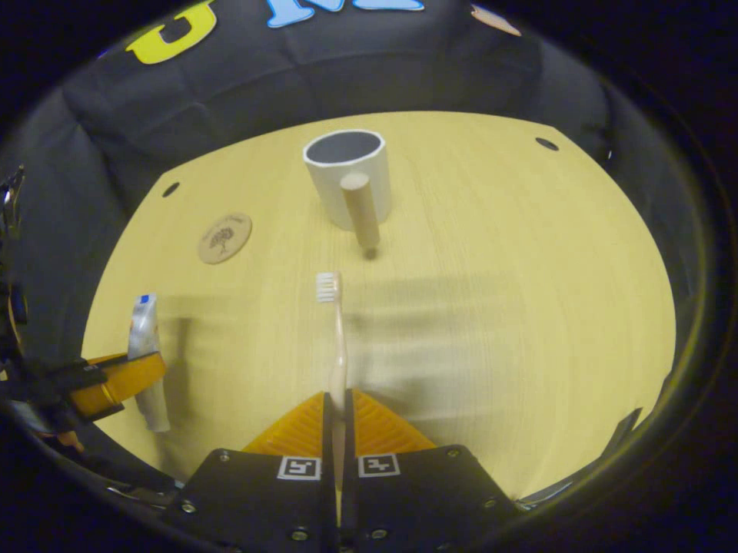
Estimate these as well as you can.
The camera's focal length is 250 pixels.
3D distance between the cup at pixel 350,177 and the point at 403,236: 10.8 centimetres
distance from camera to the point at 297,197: 31.3 centimetres
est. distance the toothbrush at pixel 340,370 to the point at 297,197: 26.8 centimetres
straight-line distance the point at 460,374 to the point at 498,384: 3.9 centimetres
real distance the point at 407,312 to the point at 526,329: 12.0 centimetres
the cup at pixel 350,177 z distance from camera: 17.2 centimetres
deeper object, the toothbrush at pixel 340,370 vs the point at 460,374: the point at 460,374
